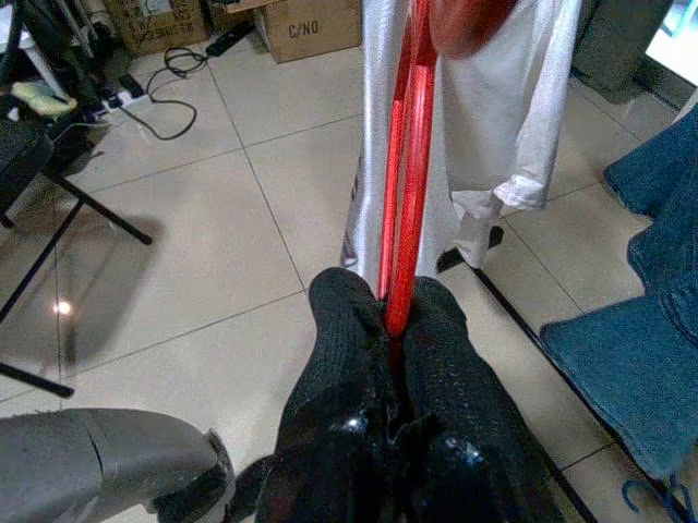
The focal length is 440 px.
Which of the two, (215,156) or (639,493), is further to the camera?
(215,156)

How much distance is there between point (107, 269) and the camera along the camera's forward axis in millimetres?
1057

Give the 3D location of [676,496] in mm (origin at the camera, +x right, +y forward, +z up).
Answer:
(568, 749, -408)

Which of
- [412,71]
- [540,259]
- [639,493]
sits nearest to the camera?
[412,71]

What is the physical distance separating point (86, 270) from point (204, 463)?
79.4 centimetres

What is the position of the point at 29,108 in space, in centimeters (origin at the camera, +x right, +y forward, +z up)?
(-92.8, 128.2, 44.2)

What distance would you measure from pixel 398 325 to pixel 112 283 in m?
1.107

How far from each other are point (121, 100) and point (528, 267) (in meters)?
1.332

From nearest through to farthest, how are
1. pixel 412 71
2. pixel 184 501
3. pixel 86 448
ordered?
pixel 412 71, pixel 86 448, pixel 184 501

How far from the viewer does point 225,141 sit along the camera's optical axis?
129.6cm

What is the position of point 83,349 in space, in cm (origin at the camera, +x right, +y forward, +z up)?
(-56.8, 94.4, -19.6)

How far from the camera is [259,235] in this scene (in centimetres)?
107.6

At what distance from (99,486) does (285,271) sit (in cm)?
70.7

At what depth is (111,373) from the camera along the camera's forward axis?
90.9 cm

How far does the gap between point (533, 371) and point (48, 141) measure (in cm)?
103.3

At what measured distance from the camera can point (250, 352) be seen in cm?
90.9

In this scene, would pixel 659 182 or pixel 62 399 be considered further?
pixel 62 399

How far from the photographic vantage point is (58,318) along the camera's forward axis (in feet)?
3.256

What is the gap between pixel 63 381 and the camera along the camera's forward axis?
0.908 m

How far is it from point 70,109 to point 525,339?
4.552ft

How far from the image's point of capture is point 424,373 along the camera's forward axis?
67mm

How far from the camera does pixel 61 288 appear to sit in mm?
1038
